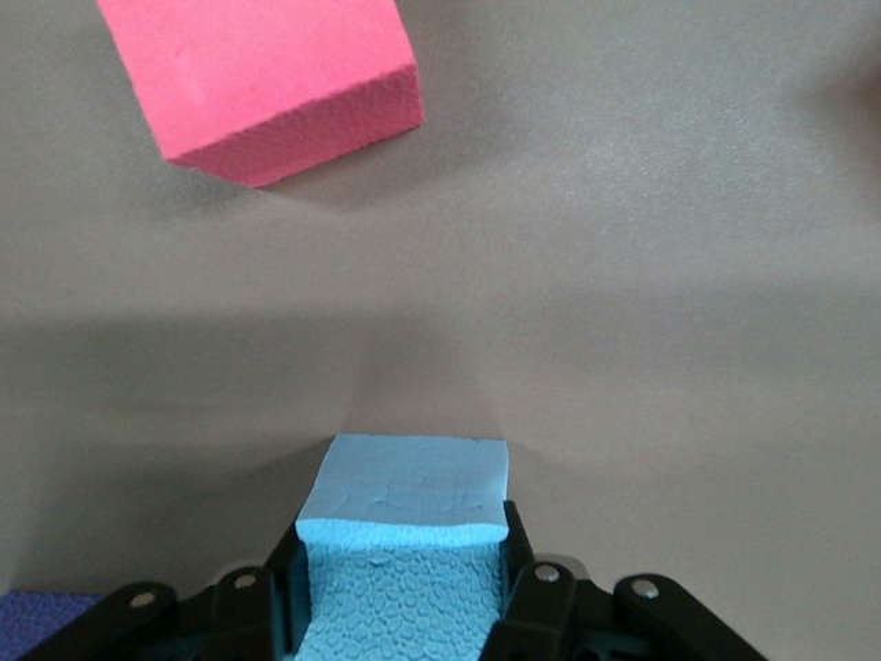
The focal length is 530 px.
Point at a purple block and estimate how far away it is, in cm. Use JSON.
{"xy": [32, 616], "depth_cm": 19.1}
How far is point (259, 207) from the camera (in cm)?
17.3
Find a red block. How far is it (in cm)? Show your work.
Position in the image: (258, 90)
Endpoints: (136, 93), (419, 93)
Size in pixels = 419 − 136 = 283 px
Real size ≈ 6.3 cm
Distance = focal length × real size ÷ size in pixels = 530 × 6.3 ÷ 283 = 11.8 cm
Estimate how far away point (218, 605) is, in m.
0.105
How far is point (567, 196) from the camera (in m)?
0.173
